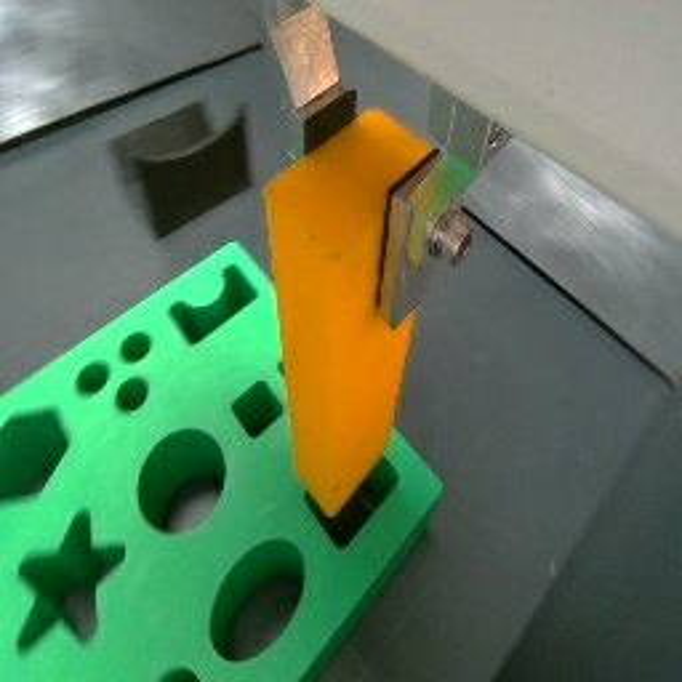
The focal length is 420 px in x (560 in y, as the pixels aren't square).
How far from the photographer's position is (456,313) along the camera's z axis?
395 mm

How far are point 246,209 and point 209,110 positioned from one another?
0.17 metres

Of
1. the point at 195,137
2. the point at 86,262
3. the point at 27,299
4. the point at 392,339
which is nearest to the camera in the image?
the point at 392,339

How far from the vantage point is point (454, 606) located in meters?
0.27

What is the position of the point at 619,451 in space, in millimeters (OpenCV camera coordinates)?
(227, 64, 328)

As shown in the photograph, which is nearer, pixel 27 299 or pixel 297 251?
pixel 297 251

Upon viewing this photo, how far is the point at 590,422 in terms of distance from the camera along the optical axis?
34.0 cm

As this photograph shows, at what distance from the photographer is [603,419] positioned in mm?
342

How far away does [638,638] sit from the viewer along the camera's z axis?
0.19m

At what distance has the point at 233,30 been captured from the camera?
62.7 centimetres

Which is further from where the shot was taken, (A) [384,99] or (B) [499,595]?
(A) [384,99]

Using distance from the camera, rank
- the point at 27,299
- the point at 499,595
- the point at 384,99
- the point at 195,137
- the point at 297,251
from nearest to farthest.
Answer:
the point at 297,251 → the point at 499,595 → the point at 27,299 → the point at 195,137 → the point at 384,99

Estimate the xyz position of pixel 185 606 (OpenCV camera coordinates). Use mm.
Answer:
(-78, 104, 219)

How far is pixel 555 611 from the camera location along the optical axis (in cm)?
25.3

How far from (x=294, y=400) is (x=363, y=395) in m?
0.03

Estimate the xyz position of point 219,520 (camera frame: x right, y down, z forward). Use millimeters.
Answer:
(-66, 77, 242)

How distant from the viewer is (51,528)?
236 mm

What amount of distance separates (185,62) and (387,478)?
550 millimetres

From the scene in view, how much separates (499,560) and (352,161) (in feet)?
0.80

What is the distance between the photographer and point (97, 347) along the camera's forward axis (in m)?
0.30

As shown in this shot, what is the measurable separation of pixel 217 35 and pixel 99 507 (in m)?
0.56

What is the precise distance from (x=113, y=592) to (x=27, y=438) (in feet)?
0.40
